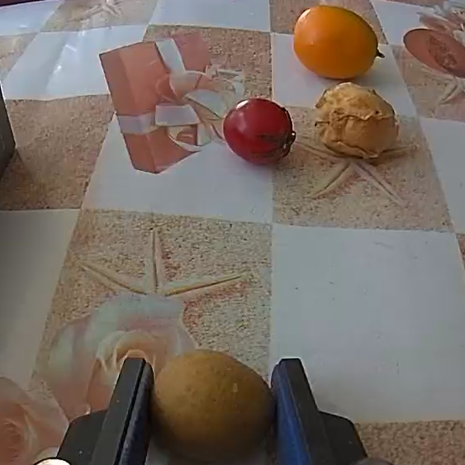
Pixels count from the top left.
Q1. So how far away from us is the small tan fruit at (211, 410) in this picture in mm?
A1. Maybe 103 millimeters.

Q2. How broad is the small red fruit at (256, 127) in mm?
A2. 24 millimeters

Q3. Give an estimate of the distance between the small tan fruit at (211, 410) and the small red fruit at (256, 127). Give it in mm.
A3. Roughly 100 millimeters in a straight line.

